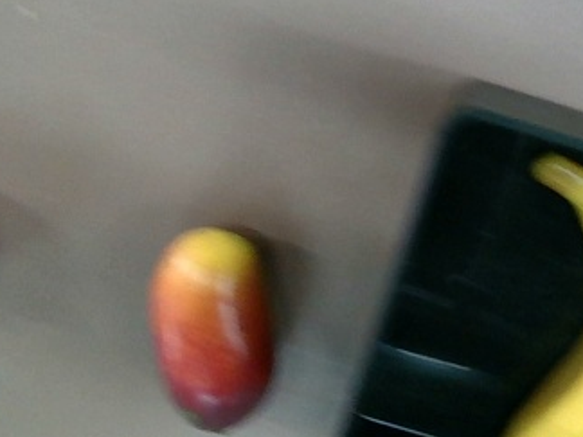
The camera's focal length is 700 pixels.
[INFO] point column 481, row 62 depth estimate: 33 cm
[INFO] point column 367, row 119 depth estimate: 36 cm
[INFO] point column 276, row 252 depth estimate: 40 cm
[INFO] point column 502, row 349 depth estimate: 39 cm
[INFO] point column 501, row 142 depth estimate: 35 cm
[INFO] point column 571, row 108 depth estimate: 33 cm
